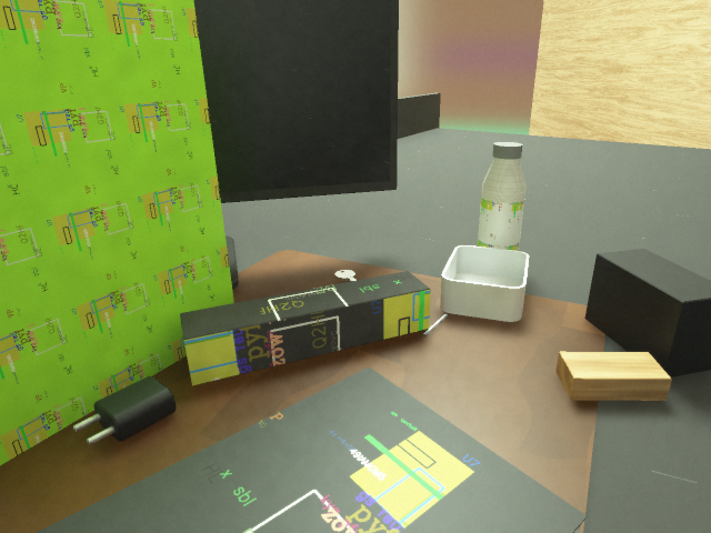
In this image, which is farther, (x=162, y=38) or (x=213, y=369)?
(x=213, y=369)

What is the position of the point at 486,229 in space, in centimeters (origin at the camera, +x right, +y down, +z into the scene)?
(14.4, -4.1, 53.2)

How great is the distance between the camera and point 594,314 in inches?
16.93

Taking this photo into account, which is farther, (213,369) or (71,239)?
(213,369)

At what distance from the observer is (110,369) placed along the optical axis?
0.355 m

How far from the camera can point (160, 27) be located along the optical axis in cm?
33.5

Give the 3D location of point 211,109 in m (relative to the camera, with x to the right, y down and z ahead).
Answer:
(-0.146, -0.161, 0.517)

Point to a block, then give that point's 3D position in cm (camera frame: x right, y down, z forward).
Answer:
(612, 376), at (18.0, 7.8, 33.2)

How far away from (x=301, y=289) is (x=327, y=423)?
0.782 ft

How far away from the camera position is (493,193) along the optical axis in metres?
0.512

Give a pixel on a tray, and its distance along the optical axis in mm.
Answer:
(488,272), 534 mm

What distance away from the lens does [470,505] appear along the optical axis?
0.238 meters

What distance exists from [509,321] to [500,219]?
0.125 meters

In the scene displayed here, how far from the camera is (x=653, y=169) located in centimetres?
104.3

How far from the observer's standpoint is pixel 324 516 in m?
0.237

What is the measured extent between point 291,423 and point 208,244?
0.572 ft

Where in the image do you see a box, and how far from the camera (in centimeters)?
(301,324), 38.8 centimeters

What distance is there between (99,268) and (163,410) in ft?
0.334

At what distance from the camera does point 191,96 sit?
36.5 centimetres
